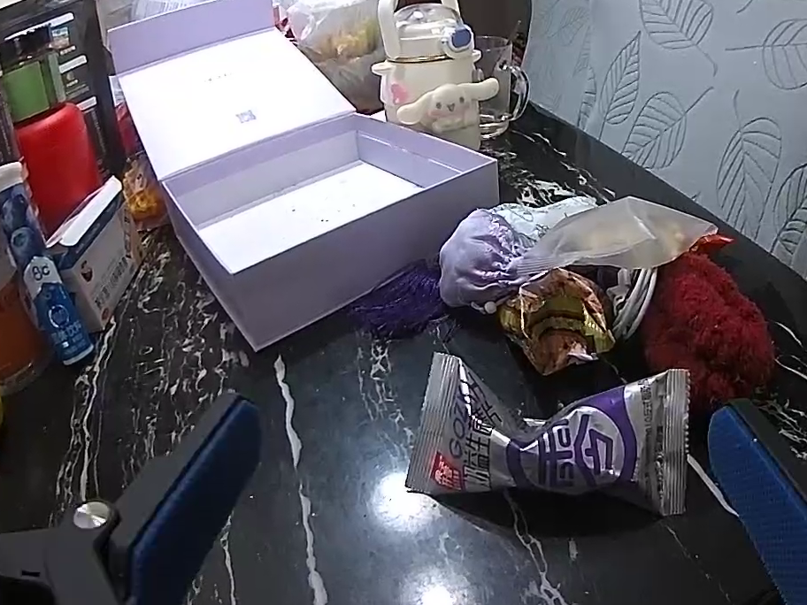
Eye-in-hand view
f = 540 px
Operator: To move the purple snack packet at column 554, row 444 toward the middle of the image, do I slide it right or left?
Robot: left
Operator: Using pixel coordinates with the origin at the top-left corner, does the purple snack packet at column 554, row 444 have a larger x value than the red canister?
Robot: yes
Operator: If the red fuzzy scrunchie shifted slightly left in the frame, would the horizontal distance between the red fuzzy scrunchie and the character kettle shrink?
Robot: yes
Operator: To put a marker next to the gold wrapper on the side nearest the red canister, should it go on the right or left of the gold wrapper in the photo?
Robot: left
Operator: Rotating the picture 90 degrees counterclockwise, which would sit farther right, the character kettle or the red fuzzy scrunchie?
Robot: the red fuzzy scrunchie
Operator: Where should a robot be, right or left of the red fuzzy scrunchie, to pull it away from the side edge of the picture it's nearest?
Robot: left
